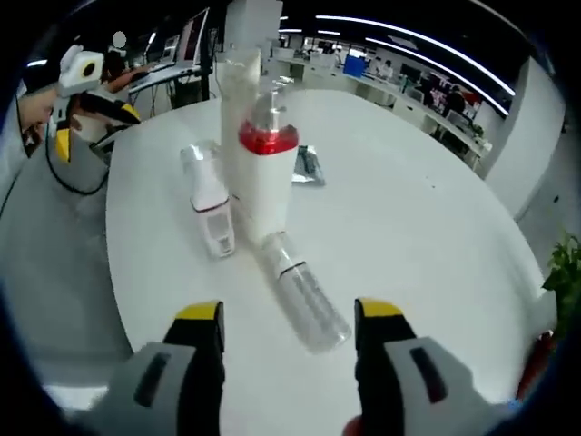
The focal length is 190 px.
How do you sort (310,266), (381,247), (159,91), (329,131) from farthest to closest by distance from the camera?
1. (159,91)
2. (329,131)
3. (381,247)
4. (310,266)

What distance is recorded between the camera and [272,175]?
135 mm

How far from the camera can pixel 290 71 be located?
9.411 feet

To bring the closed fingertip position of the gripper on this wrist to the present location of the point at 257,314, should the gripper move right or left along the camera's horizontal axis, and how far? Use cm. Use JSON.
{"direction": "left", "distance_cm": 4.1}

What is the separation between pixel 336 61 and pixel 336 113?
280.0 cm

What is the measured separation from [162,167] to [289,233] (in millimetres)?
257

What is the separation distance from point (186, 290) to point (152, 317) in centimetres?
5.1

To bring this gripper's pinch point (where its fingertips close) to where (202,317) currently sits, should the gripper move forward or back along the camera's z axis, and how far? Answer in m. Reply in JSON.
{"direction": "back", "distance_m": 0.046}

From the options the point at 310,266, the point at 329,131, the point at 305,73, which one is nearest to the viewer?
the point at 310,266

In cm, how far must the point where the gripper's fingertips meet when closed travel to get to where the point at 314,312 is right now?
3.5

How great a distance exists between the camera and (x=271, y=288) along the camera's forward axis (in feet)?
0.585

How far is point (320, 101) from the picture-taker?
2.109 feet

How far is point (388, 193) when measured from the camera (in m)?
0.302

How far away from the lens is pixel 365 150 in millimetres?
400

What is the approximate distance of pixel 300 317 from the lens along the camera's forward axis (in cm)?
16.0

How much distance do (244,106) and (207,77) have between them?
76.3 centimetres

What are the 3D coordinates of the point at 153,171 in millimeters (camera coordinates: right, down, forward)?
(-241, -82, 271)

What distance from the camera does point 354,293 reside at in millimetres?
183

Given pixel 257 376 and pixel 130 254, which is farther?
pixel 130 254

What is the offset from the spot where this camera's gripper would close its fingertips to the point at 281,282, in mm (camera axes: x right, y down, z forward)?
(-18, 5, 39)

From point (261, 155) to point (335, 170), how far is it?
0.756 ft

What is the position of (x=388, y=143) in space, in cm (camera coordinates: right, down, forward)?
(27.9, -20.7, 45.8)

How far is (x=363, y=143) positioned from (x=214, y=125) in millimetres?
368

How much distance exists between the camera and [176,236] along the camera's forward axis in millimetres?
198

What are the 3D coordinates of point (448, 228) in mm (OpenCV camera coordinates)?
(308, 22, 272)

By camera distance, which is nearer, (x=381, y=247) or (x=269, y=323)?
(x=269, y=323)
